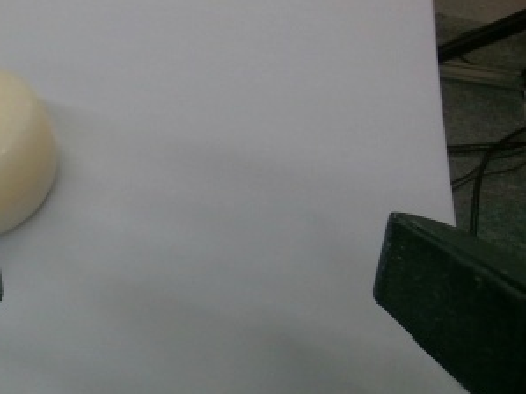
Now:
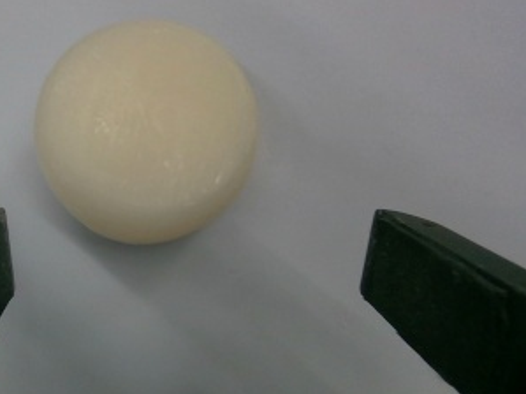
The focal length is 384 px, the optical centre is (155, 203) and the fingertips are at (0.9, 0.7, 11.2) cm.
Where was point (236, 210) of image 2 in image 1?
[65, 195]
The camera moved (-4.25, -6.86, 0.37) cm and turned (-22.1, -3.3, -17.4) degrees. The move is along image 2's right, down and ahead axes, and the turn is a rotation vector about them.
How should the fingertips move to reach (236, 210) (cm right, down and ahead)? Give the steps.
In image 1: (65, 195)
Lens distortion: small
Corrected for the turn = (65, 195) rotated by (22.1, 3.3, 17.4) degrees = (111, 14)
Disparity in y = 14 − 210 = -196 px
Pixels from centre = 14 − 203 = -189 px
Depth = (focal length × move down − pixels from centre × move ahead) / disparity = (384 × (-6.86) − (-189) × 0.37) / (-196) = (-2634.24 − (-69.93)) / (-196) = -2564.31 / (-196) = 13.1 cm
Right of the camera = (x − centre x) × depth / focal length = (236 − 155) × 13.1 / 384 = 2.8 cm
Down from the camera = (y − centre y) × depth / focal length = (210 − 203) × 13.1 / 384 = 0.2 cm
Offset = (right, down, depth) − fingertips = (2.8, 0.2, 13.1) − (0.9, 0.7, 11.2) = (1.9, -0.5, 1.9) cm
Between the fingers? no
